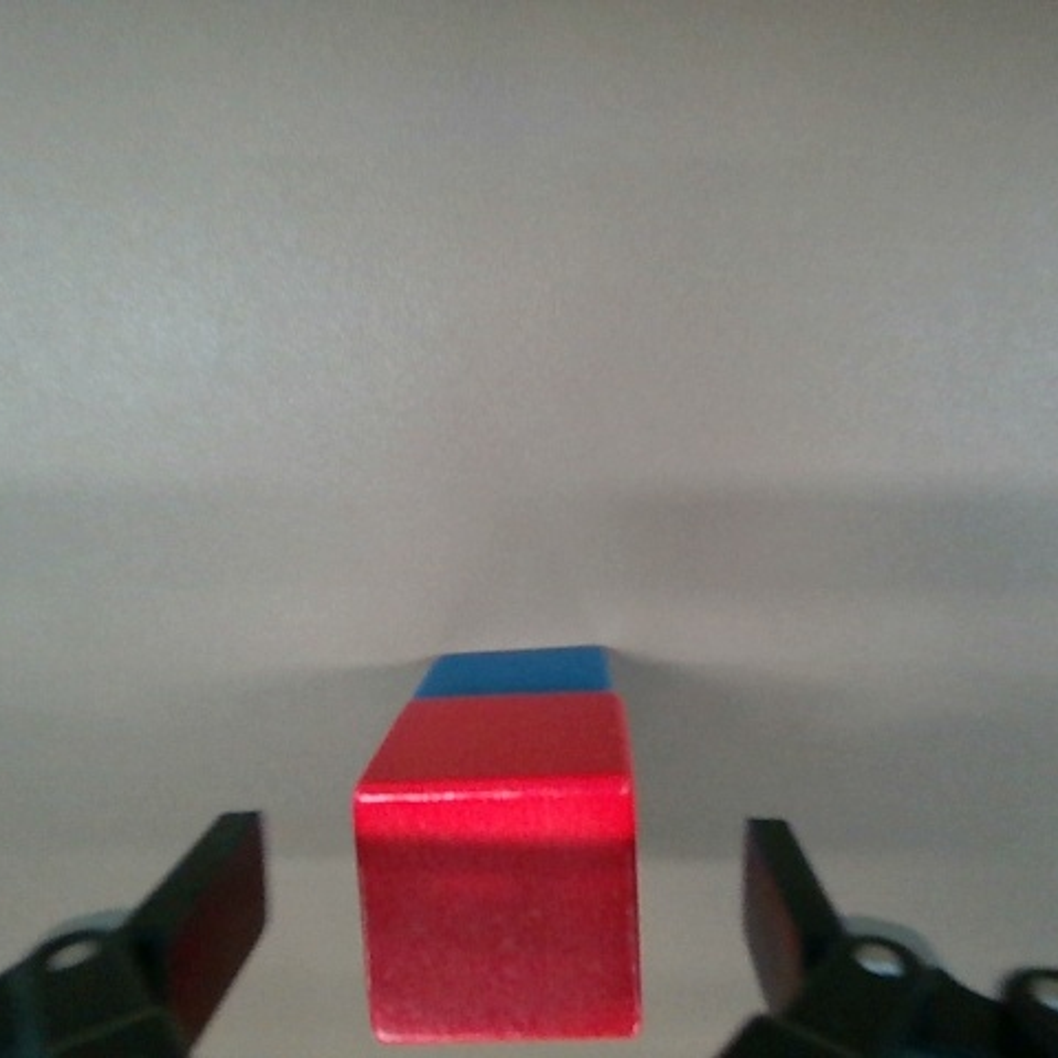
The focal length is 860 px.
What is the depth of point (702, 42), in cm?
22.0
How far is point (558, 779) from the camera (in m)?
0.15
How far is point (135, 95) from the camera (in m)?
0.22
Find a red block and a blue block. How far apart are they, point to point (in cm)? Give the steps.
Red block: at (501, 889), depth ~ 15.1 cm
Blue block: at (514, 671), depth ~ 22.0 cm
Gap across the image ~ 2.8 cm
Depth gap = 22.0 - 15.1 = 6.9 cm
Distance = sqrt(gap across the image**2 + depth gap**2) = sqrt(2.8**2 + 6.9**2) = 7.4 cm
